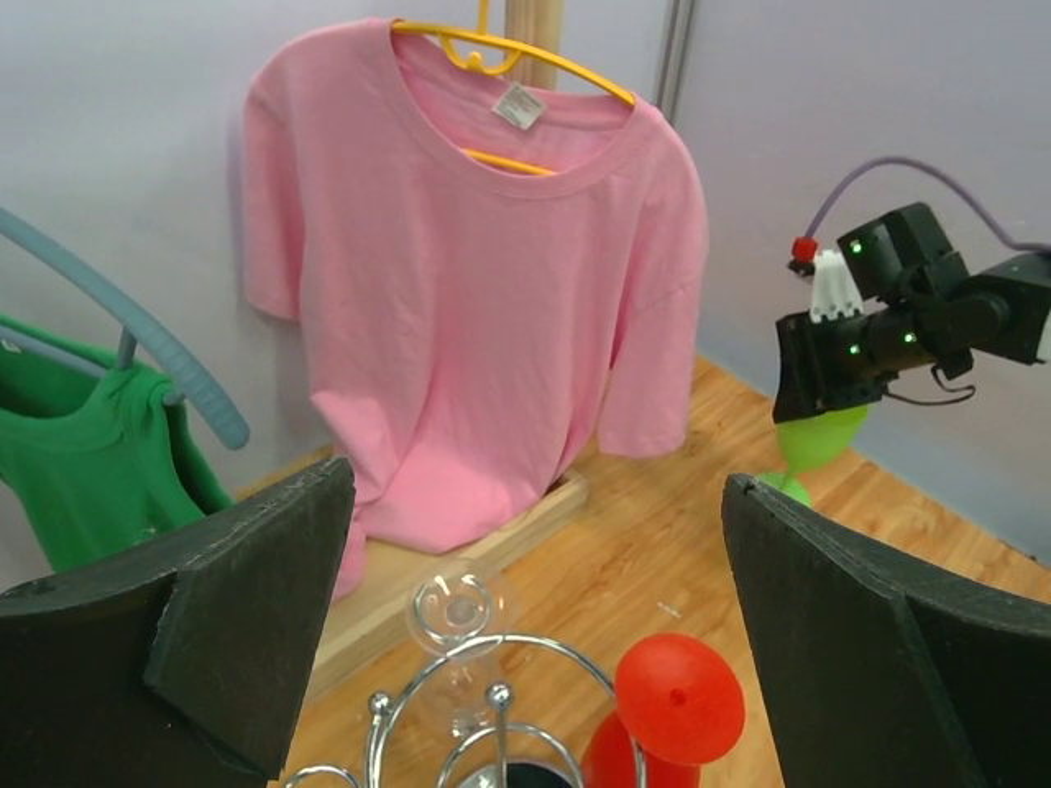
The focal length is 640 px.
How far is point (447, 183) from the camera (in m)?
0.532
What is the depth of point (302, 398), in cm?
76.3
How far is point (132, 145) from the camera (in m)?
0.508
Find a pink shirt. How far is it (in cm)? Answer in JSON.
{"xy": [495, 316], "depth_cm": 61.3}
